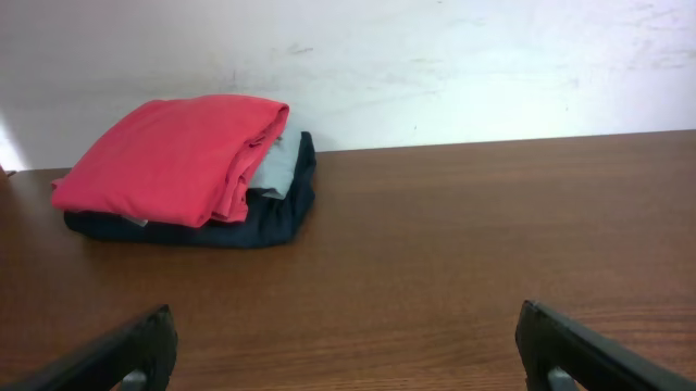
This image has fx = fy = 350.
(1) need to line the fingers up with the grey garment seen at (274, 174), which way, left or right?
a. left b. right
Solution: a
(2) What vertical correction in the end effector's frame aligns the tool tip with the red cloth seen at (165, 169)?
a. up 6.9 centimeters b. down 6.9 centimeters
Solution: b
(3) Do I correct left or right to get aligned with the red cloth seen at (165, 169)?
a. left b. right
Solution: a
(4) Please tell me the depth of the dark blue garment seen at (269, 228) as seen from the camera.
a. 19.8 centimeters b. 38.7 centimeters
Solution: b
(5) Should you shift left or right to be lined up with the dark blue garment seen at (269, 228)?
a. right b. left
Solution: b
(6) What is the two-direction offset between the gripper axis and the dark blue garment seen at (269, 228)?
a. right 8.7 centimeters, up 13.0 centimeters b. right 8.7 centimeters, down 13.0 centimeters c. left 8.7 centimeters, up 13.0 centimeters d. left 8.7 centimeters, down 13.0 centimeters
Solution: d
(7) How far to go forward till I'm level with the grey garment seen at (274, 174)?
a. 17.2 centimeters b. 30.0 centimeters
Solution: b
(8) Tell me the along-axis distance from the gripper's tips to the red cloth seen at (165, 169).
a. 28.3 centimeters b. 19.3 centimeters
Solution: a
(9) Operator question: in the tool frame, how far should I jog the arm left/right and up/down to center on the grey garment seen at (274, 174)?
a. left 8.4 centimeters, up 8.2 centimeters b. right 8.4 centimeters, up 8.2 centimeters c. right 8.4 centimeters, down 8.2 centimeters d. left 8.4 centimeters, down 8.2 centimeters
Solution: d
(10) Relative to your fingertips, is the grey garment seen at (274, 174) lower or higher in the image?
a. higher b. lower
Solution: a
